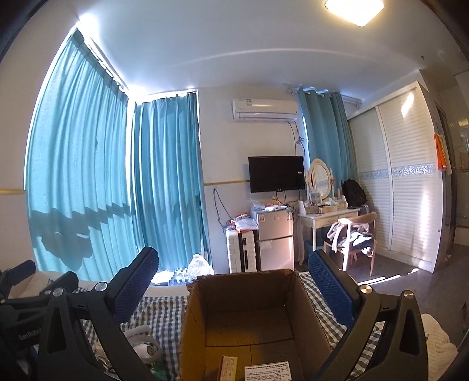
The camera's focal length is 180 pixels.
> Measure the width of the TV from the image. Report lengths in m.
Somewhere near 0.43 m.
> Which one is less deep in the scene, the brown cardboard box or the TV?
Looks like the brown cardboard box.
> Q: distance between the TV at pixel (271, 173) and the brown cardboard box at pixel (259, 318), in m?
Around 1.93 m, point to point.
